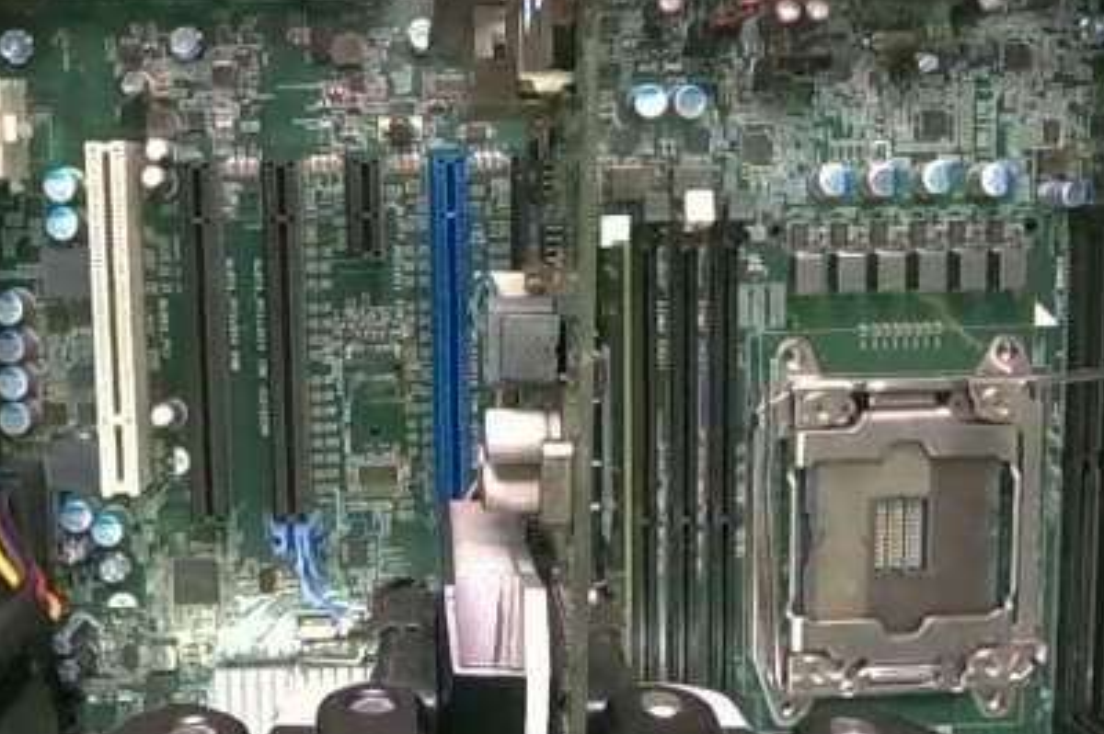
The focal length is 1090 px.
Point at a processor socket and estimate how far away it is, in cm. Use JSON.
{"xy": [895, 487], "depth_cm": 27.9}
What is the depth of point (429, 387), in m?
0.276
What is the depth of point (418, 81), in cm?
27.0
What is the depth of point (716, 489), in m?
0.278
